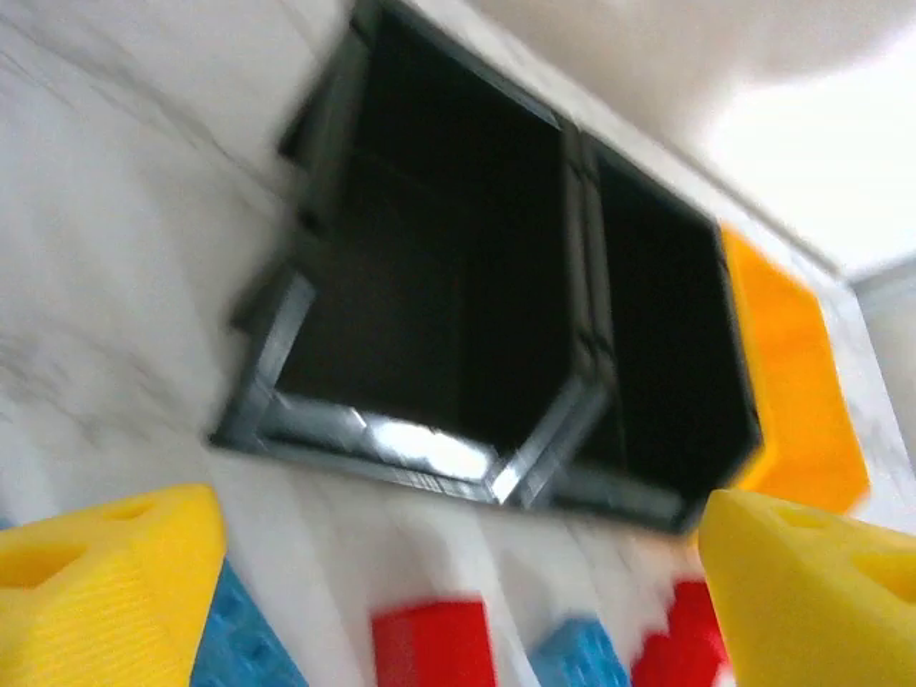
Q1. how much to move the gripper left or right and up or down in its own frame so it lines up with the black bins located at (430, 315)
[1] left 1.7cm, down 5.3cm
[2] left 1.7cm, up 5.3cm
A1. 1

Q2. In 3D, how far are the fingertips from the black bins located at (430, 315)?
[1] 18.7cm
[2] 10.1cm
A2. 1

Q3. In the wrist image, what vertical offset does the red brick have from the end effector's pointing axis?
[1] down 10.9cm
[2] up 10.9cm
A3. 1

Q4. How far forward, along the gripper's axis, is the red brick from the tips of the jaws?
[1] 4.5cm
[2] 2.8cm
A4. 1

